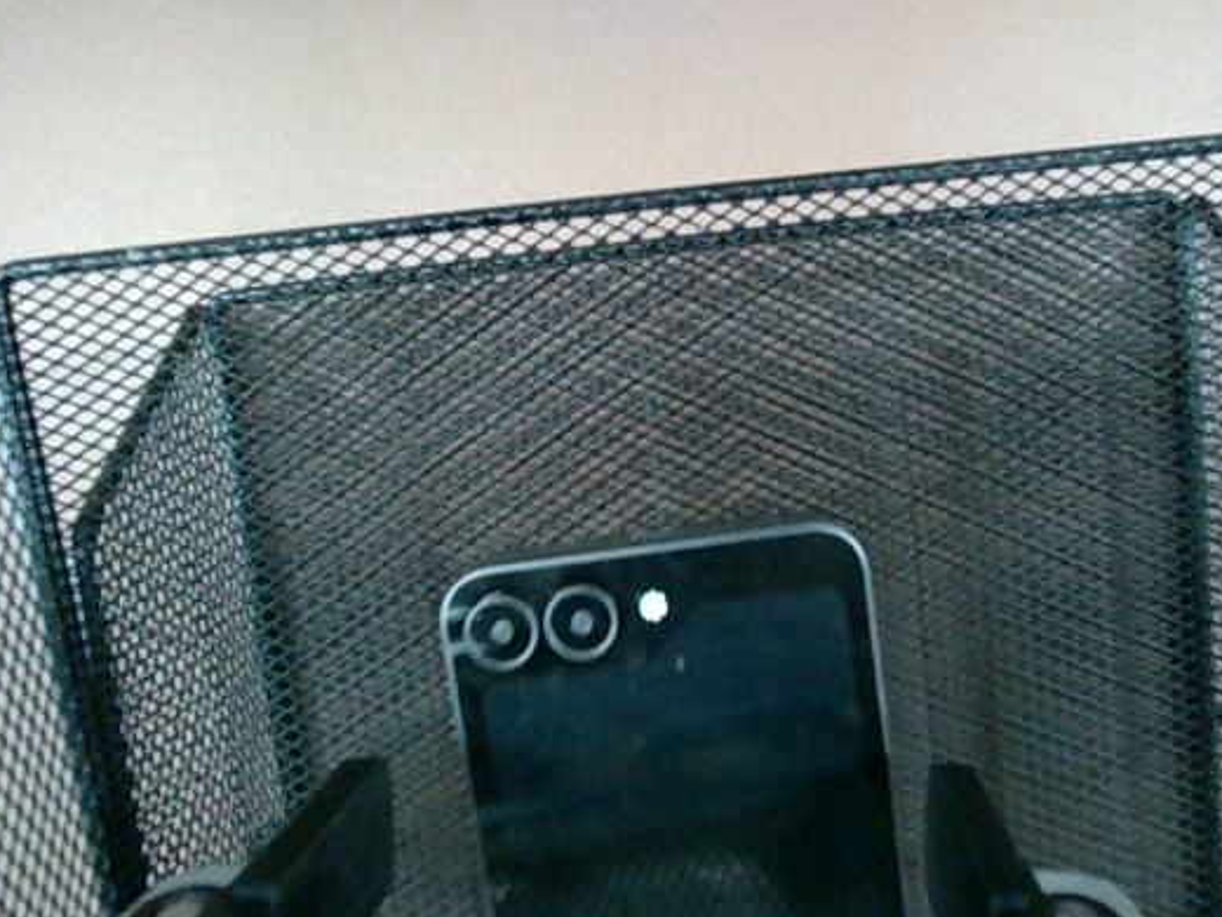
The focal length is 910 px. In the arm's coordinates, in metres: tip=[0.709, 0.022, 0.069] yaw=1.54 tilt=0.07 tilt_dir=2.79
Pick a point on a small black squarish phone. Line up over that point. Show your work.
Small black squarish phone: pixel (675, 807)
Spot straight below the gripper: (667, 786)
Offset right in the image ~ 0.002 m
Offset up in the image ~ 0.002 m
Image right, in the arm's axes = (cos(yaw), sin(yaw)) = (cos(1.54), sin(1.54)) = (0.031, 1.000)
Image up, in the arm's axes = (-sin(yaw), cos(yaw)) = (-1.000, 0.031)
Move = offset right * image right + offset up * image up = 0.002 * (0.031, 1.000) + 0.002 * (-1.000, 0.031) = (-0.002, 0.002) m
Target = tip + move = (0.709, 0.022) + (-0.002, 0.002) = (0.707, 0.024) m
Length of the move = sqrt((-0.002)**2 + 0.002**2) = 0.003 m
Lined up before moving (within 0.02 m)? 0.003 < 0.02, so yes
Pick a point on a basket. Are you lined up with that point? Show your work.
Basket: pixel (675, 360)
Spot straight below the gripper: (667, 786)
Offset right in the image ~ 0.002 m
Offset up in the image ~ 0.080 m
Image right, in the arm's axes = (cos(yaw), sin(yaw)) = (cos(1.54), sin(1.54)) = (0.031, 1.000)
Image up, in the arm's axes = (-sin(yaw), cos(yaw)) = (-1.000, 0.031)
Move = offset right * image right + offset up * image up = 0.002 * (0.031, 1.000) + 0.080 * (-1.000, 0.031) = (-0.080, 0.004) m
Target = tip + move = (0.709, 0.022) + (-0.080, 0.004) = (0.629, 0.026) m
Length of the move = sqrt((-0.080)**2 + 0.004**2) = 0.080 m
Lined up (within 0.02 m)? 0.080 >= 0.02, so no
